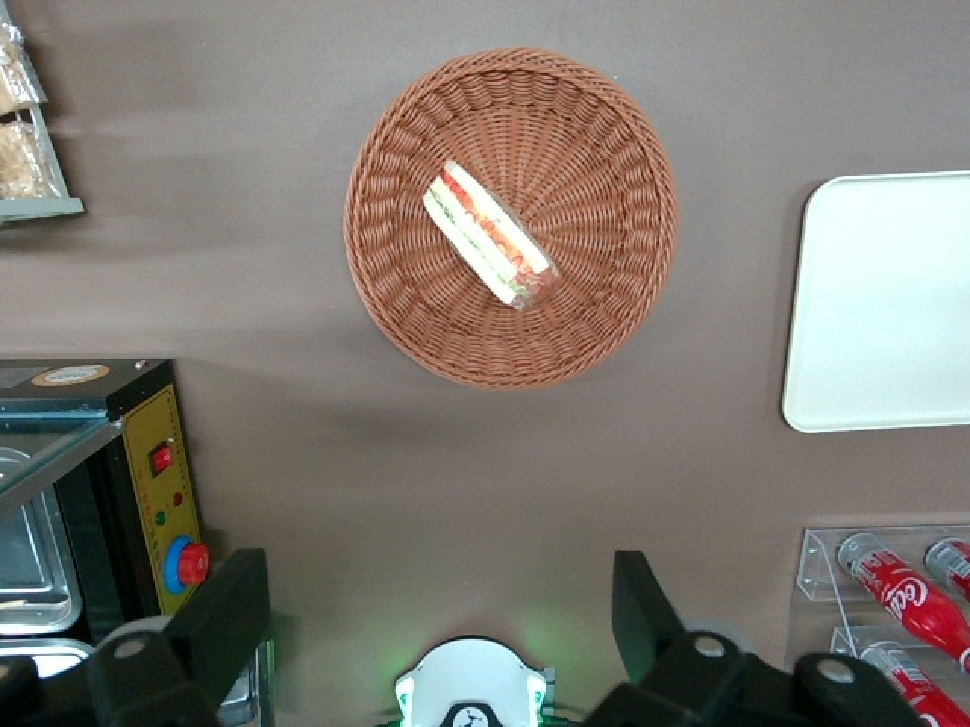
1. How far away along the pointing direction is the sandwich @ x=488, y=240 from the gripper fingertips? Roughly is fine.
~0.33 metres.
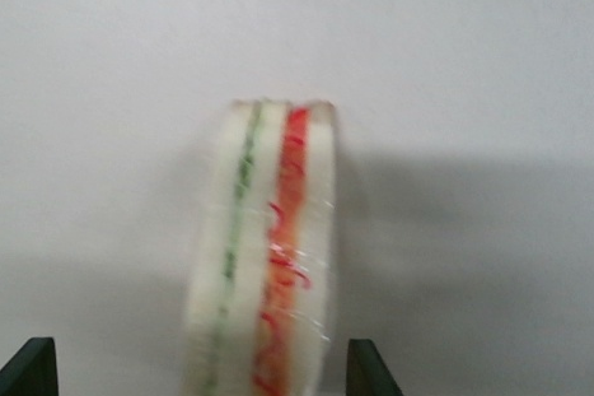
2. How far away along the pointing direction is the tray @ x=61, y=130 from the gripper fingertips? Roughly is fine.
~0.09 metres.
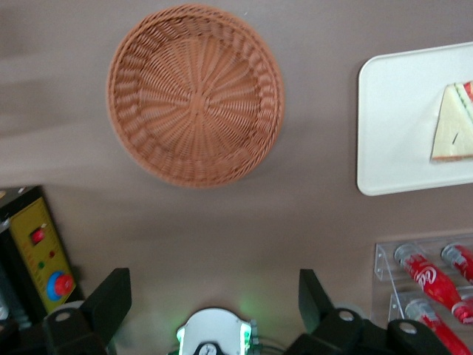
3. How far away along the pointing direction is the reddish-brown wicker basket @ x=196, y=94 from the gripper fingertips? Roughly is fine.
~0.37 metres.
